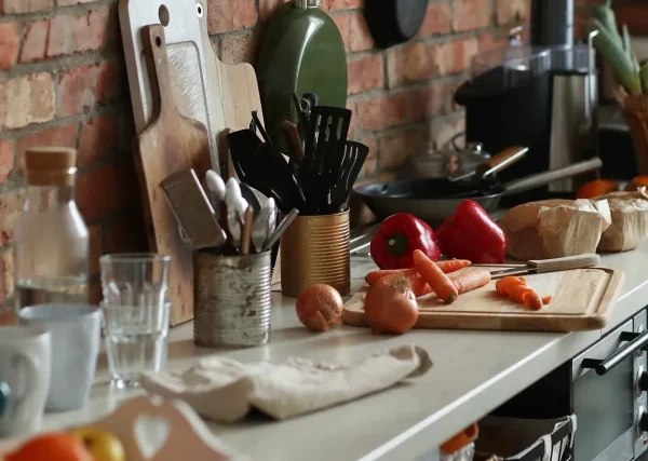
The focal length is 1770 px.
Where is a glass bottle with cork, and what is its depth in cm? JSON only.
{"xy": [51, 233], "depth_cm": 207.1}
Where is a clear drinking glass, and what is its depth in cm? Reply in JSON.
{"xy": [135, 314], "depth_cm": 204.8}
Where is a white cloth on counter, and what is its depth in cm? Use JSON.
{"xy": [283, 382], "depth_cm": 195.3}
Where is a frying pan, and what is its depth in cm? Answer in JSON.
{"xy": [450, 194], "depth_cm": 294.8}
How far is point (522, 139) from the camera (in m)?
3.166
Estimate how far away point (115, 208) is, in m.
2.371
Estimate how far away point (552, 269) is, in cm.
252.4
